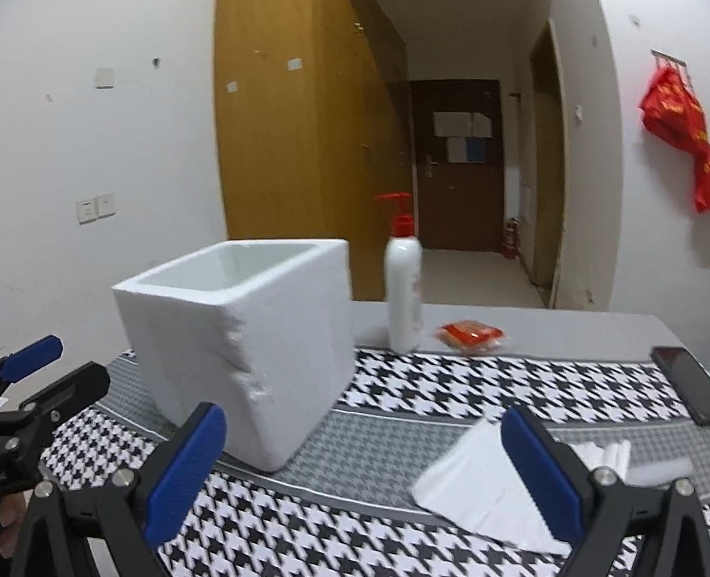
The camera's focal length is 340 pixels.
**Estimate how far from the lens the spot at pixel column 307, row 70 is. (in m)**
1.26 m

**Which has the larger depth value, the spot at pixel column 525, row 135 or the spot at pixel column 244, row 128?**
the spot at pixel column 525, row 135

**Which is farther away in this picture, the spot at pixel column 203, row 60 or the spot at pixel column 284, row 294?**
the spot at pixel column 203, row 60

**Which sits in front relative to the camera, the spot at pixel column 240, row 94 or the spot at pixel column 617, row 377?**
the spot at pixel column 617, row 377

